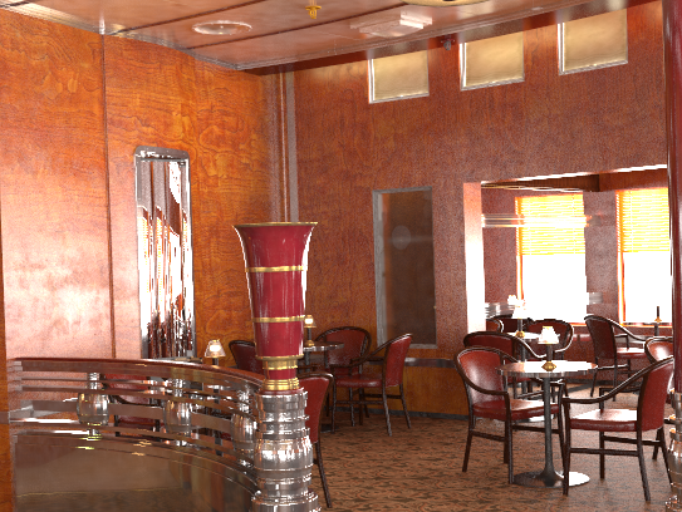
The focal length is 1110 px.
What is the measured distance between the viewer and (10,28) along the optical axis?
24.3ft

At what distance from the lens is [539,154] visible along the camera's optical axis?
29.6 ft

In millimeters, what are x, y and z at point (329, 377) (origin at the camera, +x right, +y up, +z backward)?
(-64, -697, -6403)

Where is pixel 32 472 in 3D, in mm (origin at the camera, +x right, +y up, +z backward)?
(-1995, -1401, -7237)

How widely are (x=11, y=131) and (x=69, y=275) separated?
43.3 inches

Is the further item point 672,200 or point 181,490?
point 181,490

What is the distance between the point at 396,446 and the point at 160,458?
7.94 feet

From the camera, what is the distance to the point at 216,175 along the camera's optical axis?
965cm

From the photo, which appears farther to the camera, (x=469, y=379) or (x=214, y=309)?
(x=214, y=309)

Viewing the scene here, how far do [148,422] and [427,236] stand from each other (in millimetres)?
3635

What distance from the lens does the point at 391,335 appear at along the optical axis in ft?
33.3

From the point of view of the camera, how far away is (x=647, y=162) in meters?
8.25

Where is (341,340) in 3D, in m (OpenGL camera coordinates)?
(0.00, -0.77, -10.11)

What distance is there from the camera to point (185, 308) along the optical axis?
29.8ft

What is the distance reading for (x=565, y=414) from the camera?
6566mm

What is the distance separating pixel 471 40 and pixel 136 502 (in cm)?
452

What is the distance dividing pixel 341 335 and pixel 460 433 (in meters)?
1.70

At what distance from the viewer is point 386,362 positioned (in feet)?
29.4

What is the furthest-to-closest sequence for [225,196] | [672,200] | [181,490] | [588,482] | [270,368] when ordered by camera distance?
[225,196] > [588,482] > [181,490] > [270,368] > [672,200]

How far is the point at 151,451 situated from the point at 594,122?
4.28m

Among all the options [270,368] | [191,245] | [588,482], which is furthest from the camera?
[191,245]

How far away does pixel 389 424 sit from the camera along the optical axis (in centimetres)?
894

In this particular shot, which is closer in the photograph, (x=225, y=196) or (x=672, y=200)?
(x=672, y=200)
